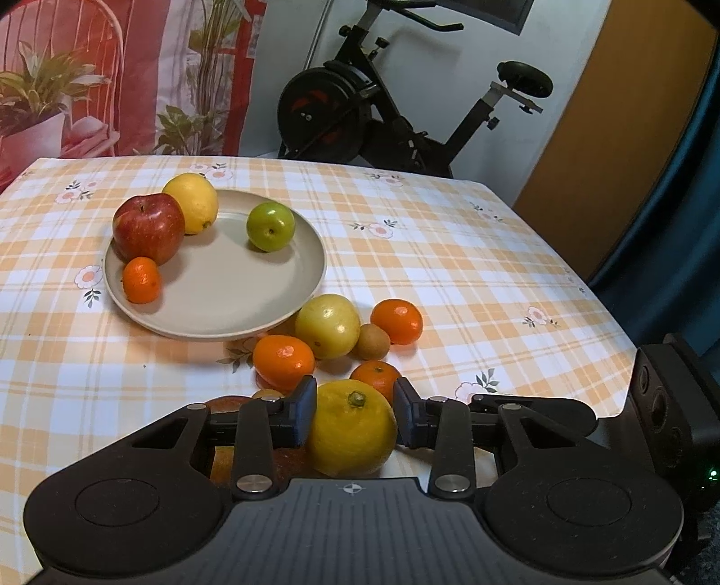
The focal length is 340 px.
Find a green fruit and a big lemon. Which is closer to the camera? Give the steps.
Green fruit: pixel (328, 321), depth ≈ 22.6 cm
Big lemon: pixel (196, 195), depth ≈ 26.8 cm
Compare the depths: 22.6 < 26.8
Answer: green fruit
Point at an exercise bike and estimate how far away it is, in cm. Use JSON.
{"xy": [326, 123], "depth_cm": 126.4}
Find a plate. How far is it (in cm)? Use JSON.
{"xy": [223, 289], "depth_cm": 26.4}
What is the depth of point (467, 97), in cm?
117.9
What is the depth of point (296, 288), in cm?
28.0
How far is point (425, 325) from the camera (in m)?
0.303
